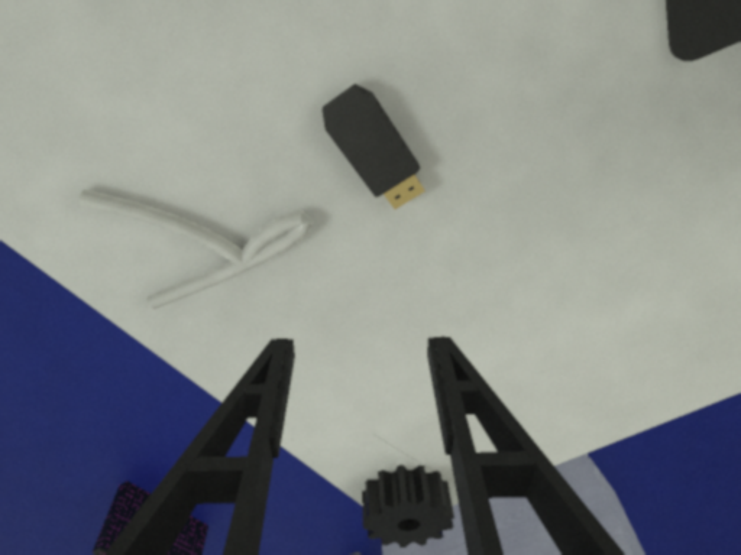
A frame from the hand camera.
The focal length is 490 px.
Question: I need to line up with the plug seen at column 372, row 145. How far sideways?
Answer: From here, 0.005 m right.

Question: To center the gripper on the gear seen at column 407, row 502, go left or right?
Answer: Confirmed: right.

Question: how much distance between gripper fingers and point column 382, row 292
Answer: My estimate: 0.111 m.

